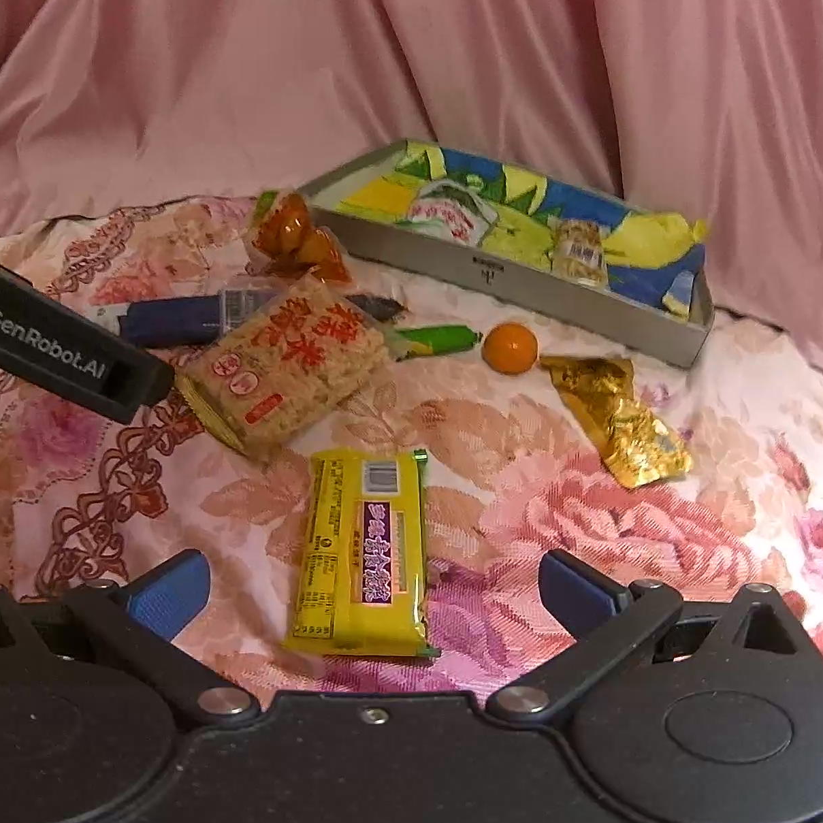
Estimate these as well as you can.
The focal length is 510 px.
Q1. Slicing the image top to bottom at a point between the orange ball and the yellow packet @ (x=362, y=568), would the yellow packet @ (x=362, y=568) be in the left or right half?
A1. Left

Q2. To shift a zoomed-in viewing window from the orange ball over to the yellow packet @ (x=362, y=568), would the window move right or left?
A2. Left

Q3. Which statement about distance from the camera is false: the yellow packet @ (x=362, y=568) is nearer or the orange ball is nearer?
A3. The orange ball is nearer

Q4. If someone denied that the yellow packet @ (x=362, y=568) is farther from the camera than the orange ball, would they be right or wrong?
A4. Right

